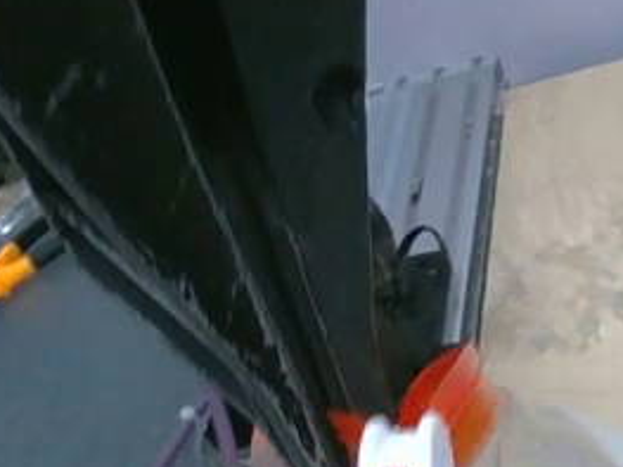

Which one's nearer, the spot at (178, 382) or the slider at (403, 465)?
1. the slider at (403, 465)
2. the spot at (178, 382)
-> 1.
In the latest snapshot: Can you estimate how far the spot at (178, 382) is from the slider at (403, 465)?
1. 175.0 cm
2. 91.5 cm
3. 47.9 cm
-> 3.
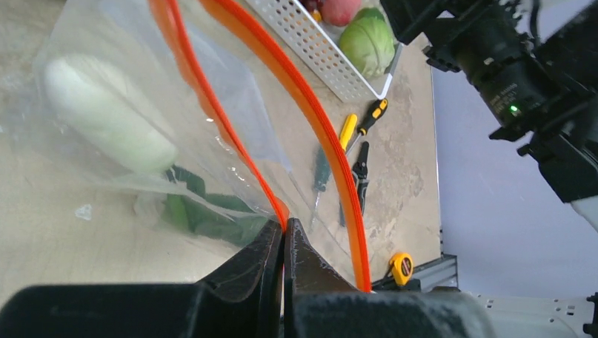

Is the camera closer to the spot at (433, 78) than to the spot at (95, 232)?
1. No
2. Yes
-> 1.
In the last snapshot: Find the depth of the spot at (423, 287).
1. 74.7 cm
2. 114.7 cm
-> 1.
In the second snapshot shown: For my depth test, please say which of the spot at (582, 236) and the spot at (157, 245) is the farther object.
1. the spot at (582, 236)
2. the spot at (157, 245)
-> 1.
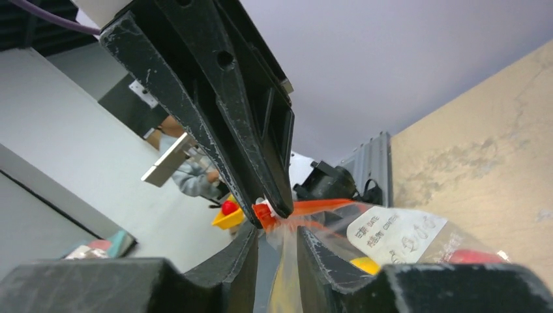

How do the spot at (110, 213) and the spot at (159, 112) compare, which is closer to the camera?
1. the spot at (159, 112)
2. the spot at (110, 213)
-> 1.
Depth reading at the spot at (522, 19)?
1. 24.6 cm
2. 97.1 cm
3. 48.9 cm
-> 3.
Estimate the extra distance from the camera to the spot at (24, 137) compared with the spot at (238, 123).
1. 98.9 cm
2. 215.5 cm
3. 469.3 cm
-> 2.
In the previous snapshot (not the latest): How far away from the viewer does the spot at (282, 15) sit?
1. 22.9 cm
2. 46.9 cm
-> 2.
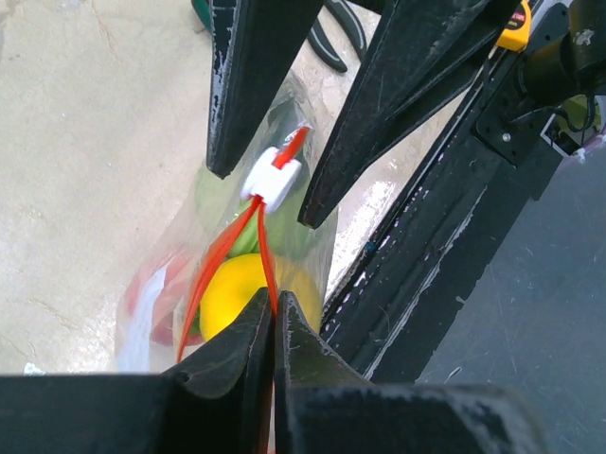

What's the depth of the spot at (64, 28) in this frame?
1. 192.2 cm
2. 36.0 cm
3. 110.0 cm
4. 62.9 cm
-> 2.
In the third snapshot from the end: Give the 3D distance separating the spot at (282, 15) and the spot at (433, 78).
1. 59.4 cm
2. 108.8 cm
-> 1.
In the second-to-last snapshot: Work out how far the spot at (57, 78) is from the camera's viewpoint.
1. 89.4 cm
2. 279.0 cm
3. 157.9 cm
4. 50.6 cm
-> 2.
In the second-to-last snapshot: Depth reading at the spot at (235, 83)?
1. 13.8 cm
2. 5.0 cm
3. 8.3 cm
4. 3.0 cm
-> 1.
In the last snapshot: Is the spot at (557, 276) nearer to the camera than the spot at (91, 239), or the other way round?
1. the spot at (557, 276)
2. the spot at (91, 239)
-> 2.
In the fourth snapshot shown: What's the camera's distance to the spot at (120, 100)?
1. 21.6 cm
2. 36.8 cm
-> 2.
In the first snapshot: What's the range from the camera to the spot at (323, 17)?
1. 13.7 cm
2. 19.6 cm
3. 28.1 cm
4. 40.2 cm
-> 1.
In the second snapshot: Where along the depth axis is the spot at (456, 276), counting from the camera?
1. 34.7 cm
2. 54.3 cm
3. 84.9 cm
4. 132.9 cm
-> 3.
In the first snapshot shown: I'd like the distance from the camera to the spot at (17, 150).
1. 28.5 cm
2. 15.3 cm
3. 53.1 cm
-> 2.
